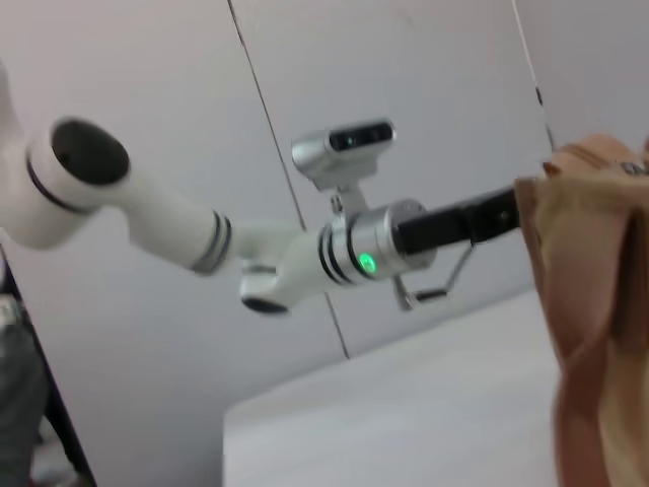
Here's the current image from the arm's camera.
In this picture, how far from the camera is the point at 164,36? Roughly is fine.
The distance between the lens and the point at 164,36 is 0.86 metres.
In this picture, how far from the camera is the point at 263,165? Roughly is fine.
The distance between the lens and the point at 263,165 is 0.90 metres.
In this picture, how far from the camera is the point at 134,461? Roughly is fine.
The distance between the lens and the point at 134,461 is 0.90 metres.
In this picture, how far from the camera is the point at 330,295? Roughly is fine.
The distance between the lens and the point at 330,295 is 0.93 metres.
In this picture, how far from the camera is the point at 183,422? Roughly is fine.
The distance between the lens and the point at 183,422 is 0.91 metres.
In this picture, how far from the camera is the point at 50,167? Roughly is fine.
The distance between the lens and the point at 50,167 is 0.46 metres.
